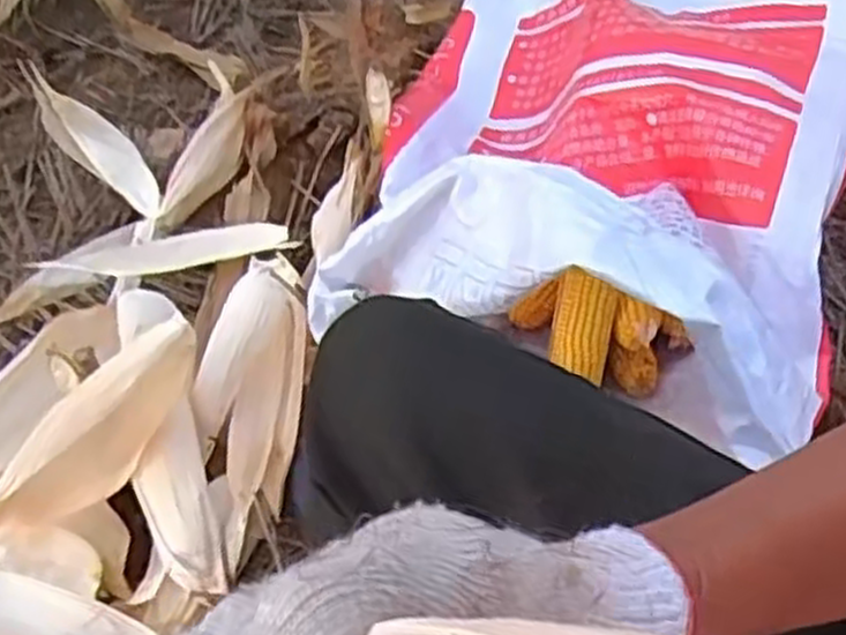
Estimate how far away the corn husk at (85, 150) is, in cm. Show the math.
Edge pixels: (24, 68), (156, 218)
Actual span ≈ 23.5 cm
Span in pixels = √((156 − 24)² + (218 − 68)²) = 200 px
Focal length ≈ 930 px
Distance = focal length × actual span ÷ span in pixels = 930 × 23.5 ÷ 200 = 109.3 cm
